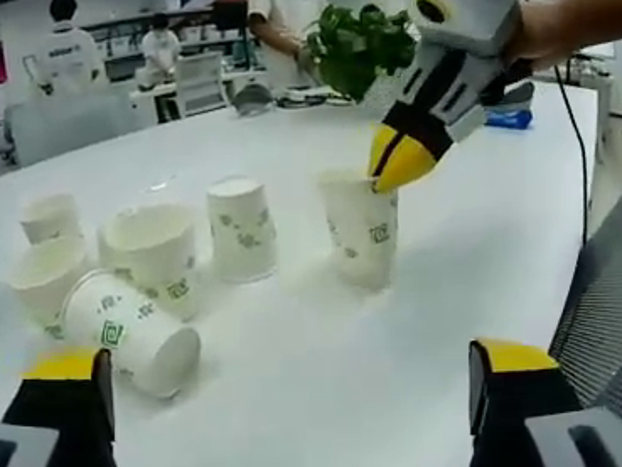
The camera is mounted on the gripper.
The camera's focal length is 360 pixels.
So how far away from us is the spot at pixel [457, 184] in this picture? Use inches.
19 inches.

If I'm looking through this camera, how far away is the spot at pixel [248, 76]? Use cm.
314 centimetres.

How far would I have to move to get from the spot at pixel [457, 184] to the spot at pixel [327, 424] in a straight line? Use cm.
39 centimetres.

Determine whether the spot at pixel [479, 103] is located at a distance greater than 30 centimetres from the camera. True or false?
False.

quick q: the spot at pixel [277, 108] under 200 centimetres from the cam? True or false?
True.

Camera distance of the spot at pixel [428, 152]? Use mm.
237 millimetres.

